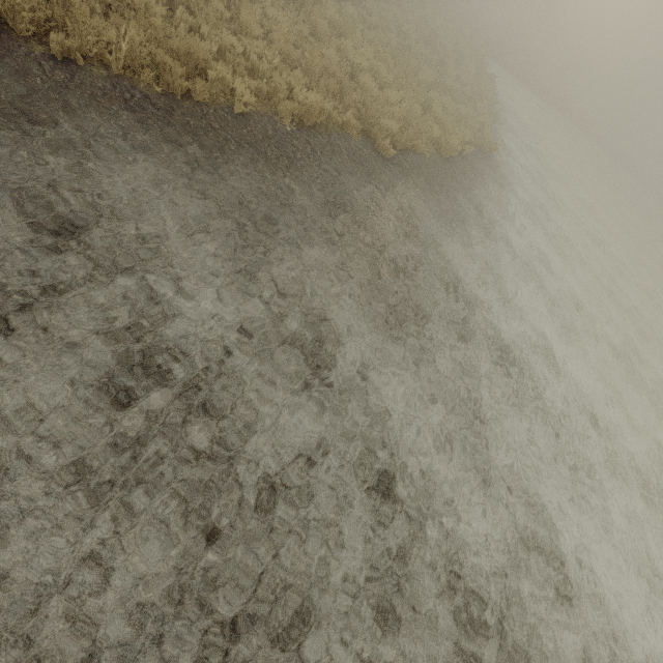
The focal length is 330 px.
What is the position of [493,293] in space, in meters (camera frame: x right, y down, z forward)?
(4.33, -1.01, 8.85)

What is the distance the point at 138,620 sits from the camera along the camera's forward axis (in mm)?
2760

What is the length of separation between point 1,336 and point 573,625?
8.38m

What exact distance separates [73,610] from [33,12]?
24.9 ft

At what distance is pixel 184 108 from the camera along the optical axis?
5875 mm

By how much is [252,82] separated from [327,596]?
28.9 ft

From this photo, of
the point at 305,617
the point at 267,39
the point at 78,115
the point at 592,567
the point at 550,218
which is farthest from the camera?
the point at 550,218

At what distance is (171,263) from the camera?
4398mm

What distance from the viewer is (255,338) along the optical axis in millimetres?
4531

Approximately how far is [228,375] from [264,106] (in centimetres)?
630

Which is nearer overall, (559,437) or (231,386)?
(231,386)

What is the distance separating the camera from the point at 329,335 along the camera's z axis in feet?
17.1

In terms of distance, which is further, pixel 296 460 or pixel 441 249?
pixel 441 249

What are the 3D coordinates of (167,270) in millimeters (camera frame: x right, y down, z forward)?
(-2138, -789, 4316)

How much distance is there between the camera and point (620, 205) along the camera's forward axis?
31781 mm

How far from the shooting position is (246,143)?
20.7 ft

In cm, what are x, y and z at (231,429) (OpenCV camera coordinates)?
(-115, 113, 383)

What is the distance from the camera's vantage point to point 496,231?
11.1 metres

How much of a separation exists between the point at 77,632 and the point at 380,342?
15.6ft

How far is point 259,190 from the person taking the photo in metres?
5.92

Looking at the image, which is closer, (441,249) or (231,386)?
(231,386)

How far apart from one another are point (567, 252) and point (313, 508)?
52.5 ft

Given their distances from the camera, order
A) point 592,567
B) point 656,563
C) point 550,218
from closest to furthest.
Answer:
point 592,567 → point 656,563 → point 550,218
